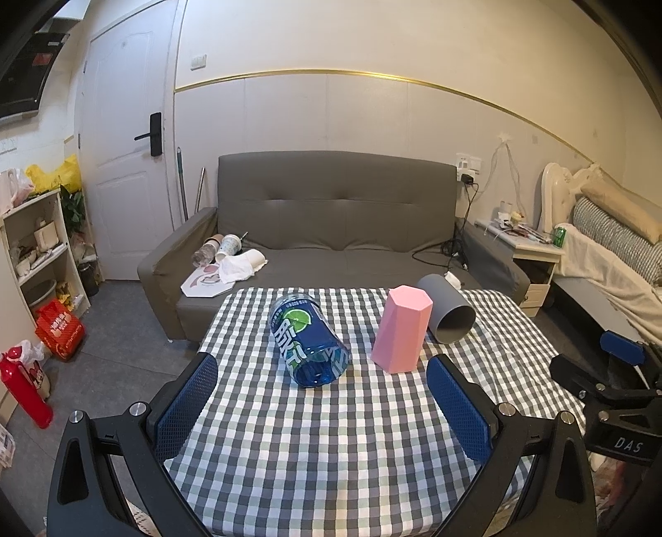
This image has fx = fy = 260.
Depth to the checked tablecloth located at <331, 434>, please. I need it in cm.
Maybe 22.1 centimeters.
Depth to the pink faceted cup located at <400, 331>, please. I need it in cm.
Maybe 26.7 centimeters.
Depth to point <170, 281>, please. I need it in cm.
Maybe 77.4 centimeters.
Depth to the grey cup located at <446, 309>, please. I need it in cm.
Maybe 31.2 centimeters.
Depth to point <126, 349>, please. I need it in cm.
Maybe 91.5 centimeters.
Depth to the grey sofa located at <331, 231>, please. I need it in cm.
Maybe 113.4 centimeters.
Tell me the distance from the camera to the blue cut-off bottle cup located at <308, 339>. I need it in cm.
About 25.7 centimeters.
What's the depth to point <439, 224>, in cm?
Somewhere near 111.4 centimeters.
